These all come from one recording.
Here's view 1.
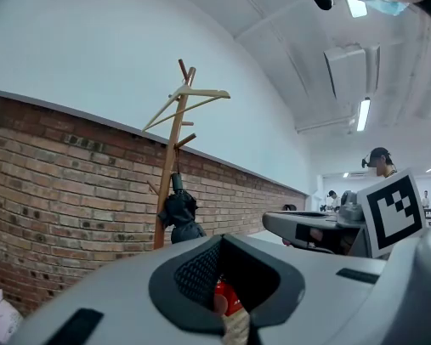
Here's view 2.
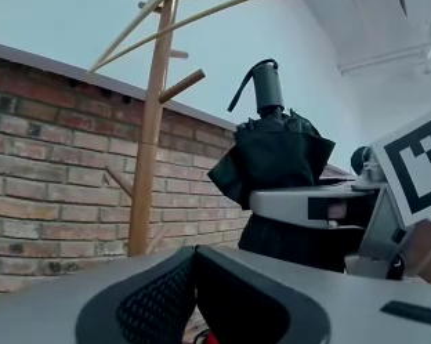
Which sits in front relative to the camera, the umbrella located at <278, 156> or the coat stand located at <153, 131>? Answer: The umbrella is nearer.
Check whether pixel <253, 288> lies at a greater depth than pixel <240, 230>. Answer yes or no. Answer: no
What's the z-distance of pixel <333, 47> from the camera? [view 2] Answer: That's 260.4 centimetres.
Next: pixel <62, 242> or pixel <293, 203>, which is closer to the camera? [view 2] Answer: I'd say pixel <293, 203>.
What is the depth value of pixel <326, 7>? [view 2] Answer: About 198.3 centimetres.
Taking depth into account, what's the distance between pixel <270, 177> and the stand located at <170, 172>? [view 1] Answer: The distance is about 133.8 centimetres.
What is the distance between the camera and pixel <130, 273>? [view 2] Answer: Around 7.8 centimetres.
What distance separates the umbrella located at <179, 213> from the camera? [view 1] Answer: Estimated at 36.7 centimetres.
